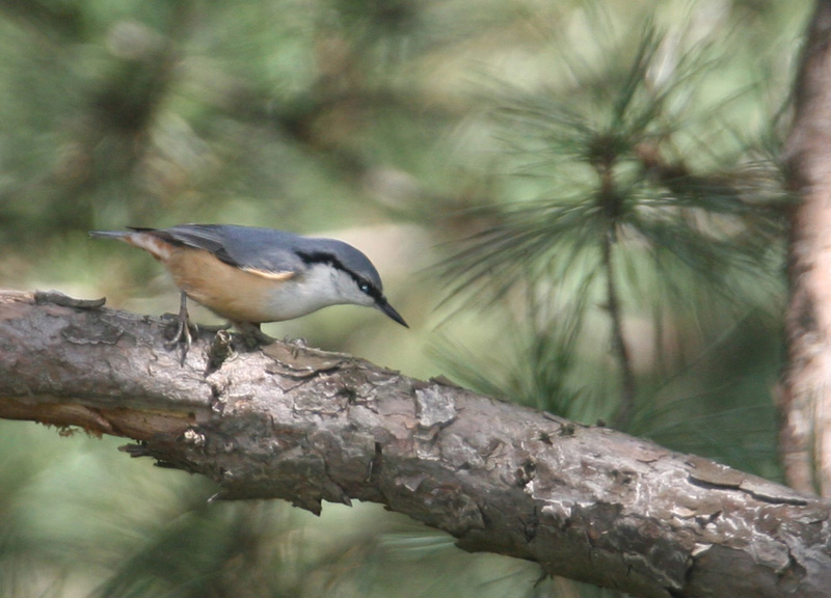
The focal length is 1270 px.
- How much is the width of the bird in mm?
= 42
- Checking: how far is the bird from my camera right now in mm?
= 493
